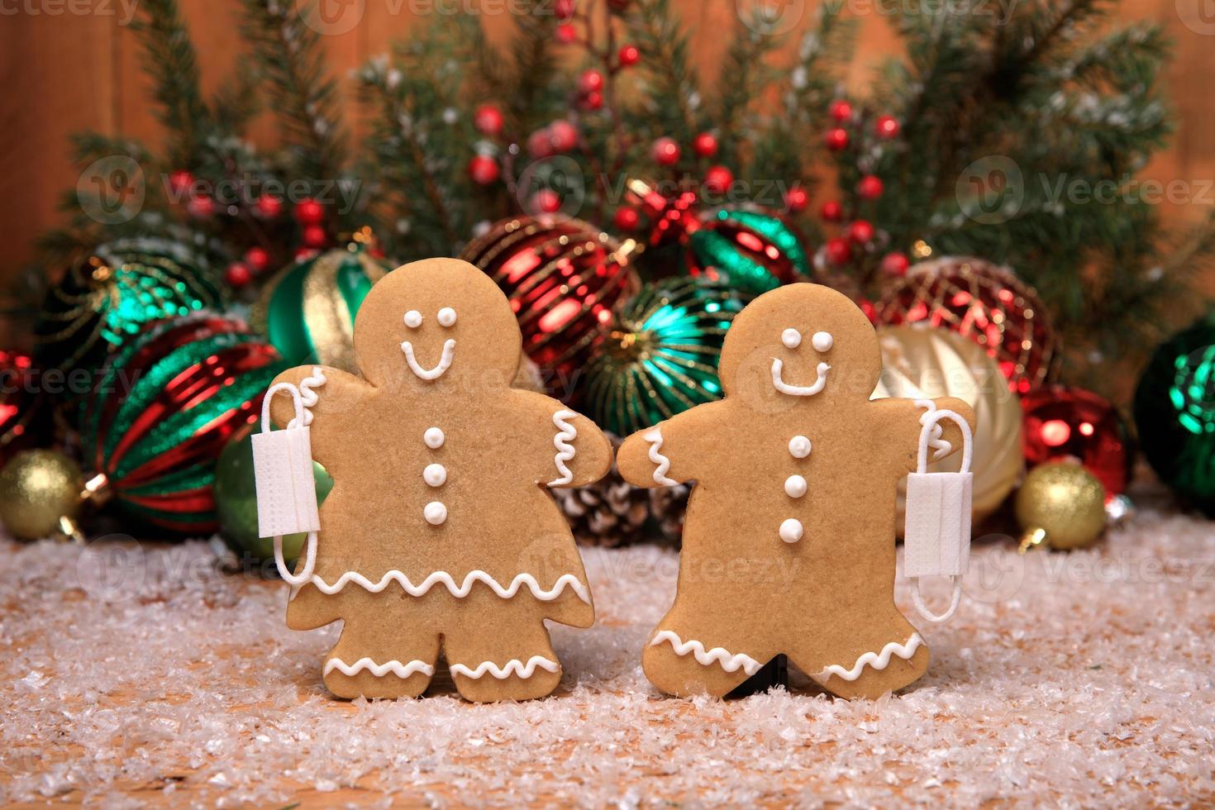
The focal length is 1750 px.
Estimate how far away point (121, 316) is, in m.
0.60
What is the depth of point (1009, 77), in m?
0.66
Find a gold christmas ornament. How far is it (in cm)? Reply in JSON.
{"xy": [969, 384], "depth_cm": 56.0}
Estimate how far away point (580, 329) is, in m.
0.58
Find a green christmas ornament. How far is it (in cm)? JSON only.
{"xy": [116, 302], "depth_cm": 60.2}
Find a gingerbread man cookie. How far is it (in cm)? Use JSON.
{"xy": [442, 496], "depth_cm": 44.4}
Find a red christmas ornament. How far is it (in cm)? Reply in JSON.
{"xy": [556, 283], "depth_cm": 57.3}
